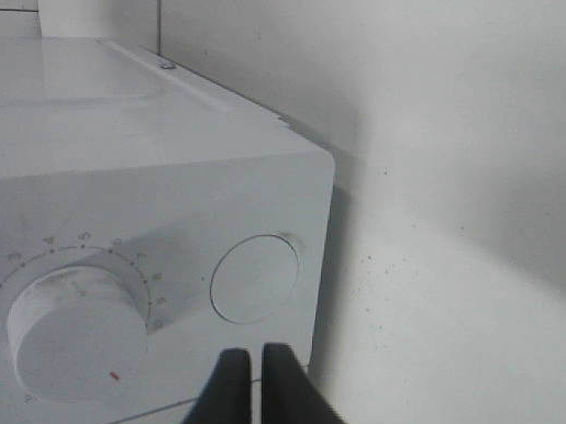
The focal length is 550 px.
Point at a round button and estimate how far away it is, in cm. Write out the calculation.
Pixel: (254, 278)
Endpoints: (218, 314), (288, 244)
Size in pixels = sqrt((288 - 218)^2 + (314 - 244)^2) = 99 px
Real size ≈ 3.4 cm
Distance = focal length * real size / size in pixels = 550 * 3.4 / 99 = 18.9 cm
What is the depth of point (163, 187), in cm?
16.3
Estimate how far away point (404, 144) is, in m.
0.181
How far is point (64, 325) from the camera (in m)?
0.149
